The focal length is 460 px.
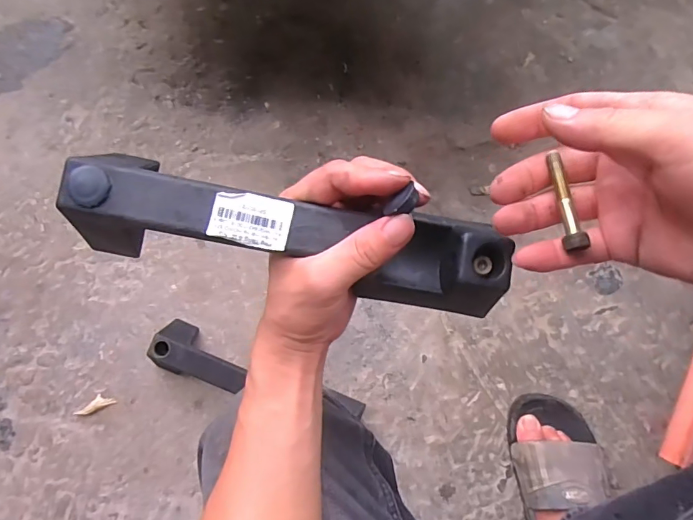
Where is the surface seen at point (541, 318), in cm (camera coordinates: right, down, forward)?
(26.2, 7.9, 62.8)

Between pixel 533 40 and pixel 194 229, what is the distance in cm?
60.8

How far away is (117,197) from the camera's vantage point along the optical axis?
263mm

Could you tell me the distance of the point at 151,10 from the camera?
68.9 centimetres

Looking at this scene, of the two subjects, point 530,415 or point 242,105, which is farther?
point 242,105

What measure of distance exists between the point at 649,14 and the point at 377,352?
1.998 feet

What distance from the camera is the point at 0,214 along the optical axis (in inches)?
26.38

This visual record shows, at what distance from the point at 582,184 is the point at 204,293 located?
1.685 ft

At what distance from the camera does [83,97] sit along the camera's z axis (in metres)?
0.688

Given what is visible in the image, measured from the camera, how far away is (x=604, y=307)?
62.7 centimetres

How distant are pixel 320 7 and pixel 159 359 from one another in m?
0.543

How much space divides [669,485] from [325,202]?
408mm

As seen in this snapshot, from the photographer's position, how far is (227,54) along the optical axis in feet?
2.239

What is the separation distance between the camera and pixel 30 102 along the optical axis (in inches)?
27.18

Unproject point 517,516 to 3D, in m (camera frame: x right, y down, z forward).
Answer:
(0.219, 0.331, 0.601)

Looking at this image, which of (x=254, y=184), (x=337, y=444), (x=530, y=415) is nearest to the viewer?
(x=337, y=444)

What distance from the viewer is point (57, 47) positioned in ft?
2.296

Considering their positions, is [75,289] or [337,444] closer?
[337,444]

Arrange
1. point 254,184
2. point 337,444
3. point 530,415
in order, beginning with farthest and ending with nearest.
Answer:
point 254,184
point 530,415
point 337,444

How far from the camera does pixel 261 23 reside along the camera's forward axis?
685 millimetres

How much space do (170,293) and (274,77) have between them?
0.346 m

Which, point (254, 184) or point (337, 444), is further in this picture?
point (254, 184)

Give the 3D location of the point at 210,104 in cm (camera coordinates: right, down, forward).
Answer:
(-19.9, -22.7, 67.2)
